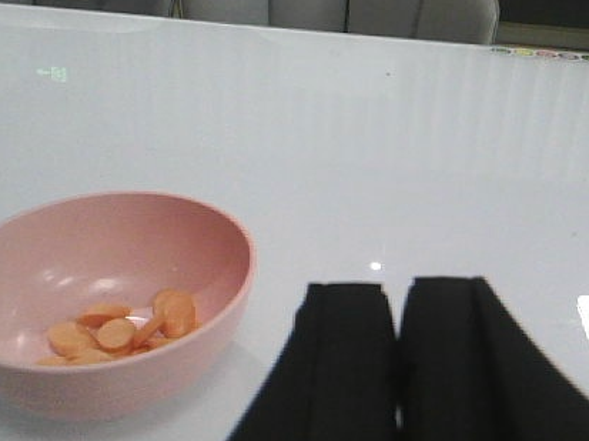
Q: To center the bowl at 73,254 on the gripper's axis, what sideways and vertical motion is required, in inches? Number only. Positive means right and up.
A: -6.3, -4.3
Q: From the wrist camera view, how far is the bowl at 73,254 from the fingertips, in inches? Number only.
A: 11.5
